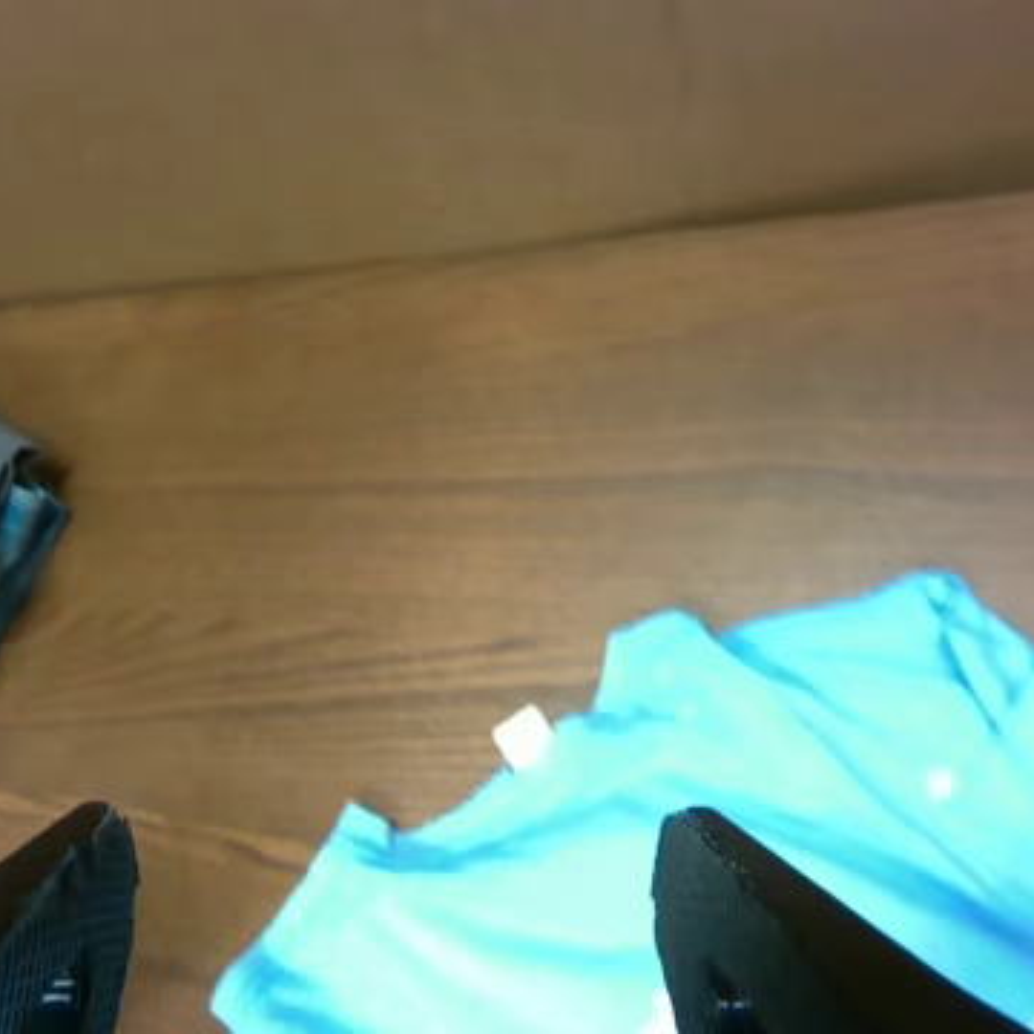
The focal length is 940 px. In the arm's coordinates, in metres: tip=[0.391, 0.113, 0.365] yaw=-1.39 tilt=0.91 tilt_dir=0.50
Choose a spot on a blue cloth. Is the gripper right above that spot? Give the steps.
Blue cloth: pixel (874, 728)
Spot straight below the gripper: (708, 912)
Gap right in the image ≈ 0.080 m
Gap up in the image ≈ 0.077 m
Image right, in the arm's axes = (cos(yaw), sin(yaw)) = (cos(-1.39), sin(-1.39)) = (0.180, -0.984)
Image up, in the arm's axes = (-sin(yaw), cos(yaw)) = (0.984, 0.180)
Move = gap right × image right + gap up × image up = 0.080 × (0.180, -0.984) + 0.077 × (0.984, 0.180) = (0.090, -0.065) m
New position = tip + move = (0.391, 0.113) + (0.090, -0.065) = (0.481, 0.048) m
Length of the move = √(0.090² + (-0.065)²) = 0.111 m
Lined up (within 0.02 m)? 0.111 ≥ 0.02, so no
